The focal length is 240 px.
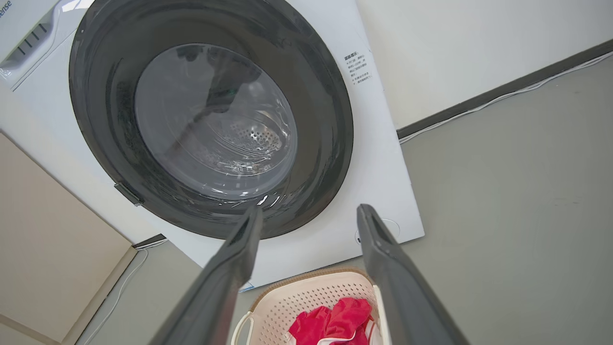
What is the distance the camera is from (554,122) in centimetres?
64.0

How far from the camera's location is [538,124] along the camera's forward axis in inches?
26.24

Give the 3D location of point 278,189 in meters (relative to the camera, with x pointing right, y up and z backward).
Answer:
(-0.055, -0.033, -0.470)

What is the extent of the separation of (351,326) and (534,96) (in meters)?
0.93

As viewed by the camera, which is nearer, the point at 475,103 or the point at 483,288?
the point at 483,288

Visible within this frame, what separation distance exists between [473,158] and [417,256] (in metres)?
0.36

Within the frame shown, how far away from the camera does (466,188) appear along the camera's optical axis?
0.63 meters

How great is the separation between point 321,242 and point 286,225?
0.12m

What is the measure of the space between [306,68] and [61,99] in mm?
441

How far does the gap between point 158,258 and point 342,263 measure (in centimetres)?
100.6

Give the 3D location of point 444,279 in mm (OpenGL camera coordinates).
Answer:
(296, -228, -496)

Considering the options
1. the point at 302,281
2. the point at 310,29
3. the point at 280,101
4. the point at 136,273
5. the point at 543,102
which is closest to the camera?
the point at 310,29

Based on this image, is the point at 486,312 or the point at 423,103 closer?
the point at 486,312

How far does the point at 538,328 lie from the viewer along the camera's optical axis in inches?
14.40

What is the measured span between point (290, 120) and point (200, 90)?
0.550ft

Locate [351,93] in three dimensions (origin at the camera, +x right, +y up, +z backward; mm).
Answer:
(72, 127, -370)

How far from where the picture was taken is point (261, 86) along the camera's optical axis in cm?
38.7

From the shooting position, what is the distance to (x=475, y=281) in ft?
1.52

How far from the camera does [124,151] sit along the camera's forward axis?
43.1 centimetres

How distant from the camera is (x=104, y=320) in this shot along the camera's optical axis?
3.193 feet

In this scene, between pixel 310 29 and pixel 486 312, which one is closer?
pixel 310 29

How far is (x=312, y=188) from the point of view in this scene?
443 mm

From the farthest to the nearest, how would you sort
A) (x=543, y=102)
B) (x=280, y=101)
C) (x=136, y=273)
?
(x=136, y=273) → (x=543, y=102) → (x=280, y=101)
